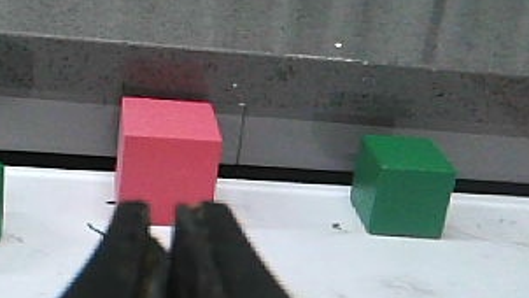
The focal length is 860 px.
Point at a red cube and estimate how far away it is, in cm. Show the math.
Pixel: (170, 142)
Edge pixels: (164, 224), (173, 100)
Span in the image = √((173 - 164)² + (224 - 100)²) = 124 px
Real span ≈ 8.0 cm
Depth = focal length · real span / span in the image = 860 · 8.0 / 124 = 55.5 cm
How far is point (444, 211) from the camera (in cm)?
54.9
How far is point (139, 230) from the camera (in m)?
0.11
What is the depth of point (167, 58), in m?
0.57
